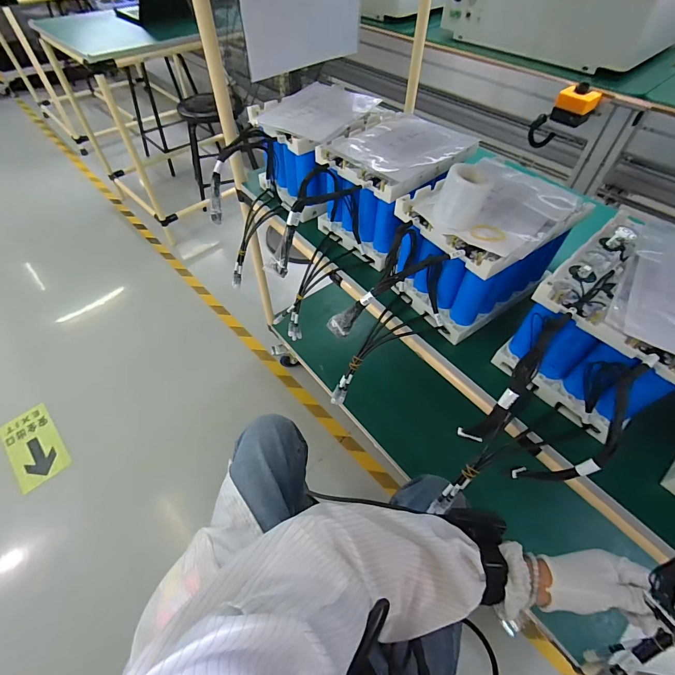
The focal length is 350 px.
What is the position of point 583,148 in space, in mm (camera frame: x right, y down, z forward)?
(641, -493, 925)

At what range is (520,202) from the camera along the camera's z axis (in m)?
0.503

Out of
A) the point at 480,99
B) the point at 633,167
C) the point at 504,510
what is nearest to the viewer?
the point at 504,510

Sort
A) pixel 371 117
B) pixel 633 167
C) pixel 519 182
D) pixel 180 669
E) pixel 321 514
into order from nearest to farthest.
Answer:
pixel 180 669 → pixel 321 514 → pixel 519 182 → pixel 371 117 → pixel 633 167

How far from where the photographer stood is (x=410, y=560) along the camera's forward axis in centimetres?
37.3

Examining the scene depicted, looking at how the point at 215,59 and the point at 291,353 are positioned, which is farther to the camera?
the point at 291,353

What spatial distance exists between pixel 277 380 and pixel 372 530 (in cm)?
94.7

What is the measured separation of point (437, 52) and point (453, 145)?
0.762 m

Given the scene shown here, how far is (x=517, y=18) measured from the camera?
3.094 feet

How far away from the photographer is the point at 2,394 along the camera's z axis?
1.500m

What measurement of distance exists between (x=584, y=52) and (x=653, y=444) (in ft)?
3.131

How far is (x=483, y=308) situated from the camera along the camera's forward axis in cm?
54.8

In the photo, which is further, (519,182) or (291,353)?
(291,353)

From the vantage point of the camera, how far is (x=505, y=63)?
0.996m

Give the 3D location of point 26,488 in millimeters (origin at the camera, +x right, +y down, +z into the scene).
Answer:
(-937, 455, 1069)

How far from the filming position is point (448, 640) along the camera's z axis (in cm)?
45.1

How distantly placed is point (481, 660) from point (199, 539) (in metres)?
0.752

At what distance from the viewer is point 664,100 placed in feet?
2.801

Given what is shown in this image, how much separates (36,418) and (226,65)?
4.531ft

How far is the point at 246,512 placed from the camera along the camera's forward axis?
1.758 feet

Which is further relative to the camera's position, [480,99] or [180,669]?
[480,99]

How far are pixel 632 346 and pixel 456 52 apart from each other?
1130 mm

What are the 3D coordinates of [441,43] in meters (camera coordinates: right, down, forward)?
(0.325, -0.916, 1.105)
